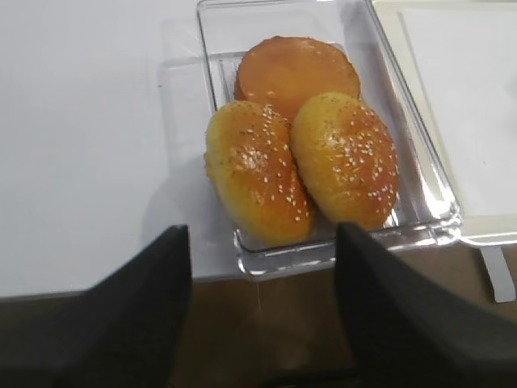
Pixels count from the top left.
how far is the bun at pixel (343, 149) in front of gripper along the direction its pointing 11.2 cm more.
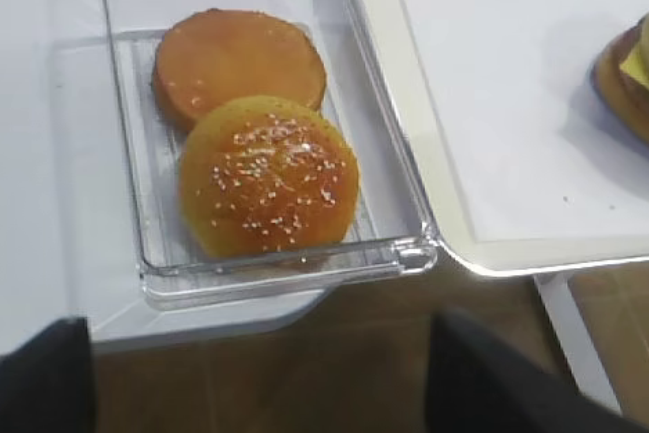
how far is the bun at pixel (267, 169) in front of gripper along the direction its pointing 20.4 cm more.
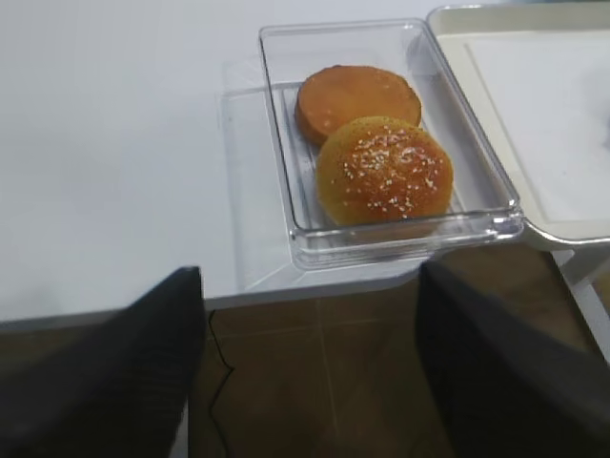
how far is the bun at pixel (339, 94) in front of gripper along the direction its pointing 26.1 cm more.
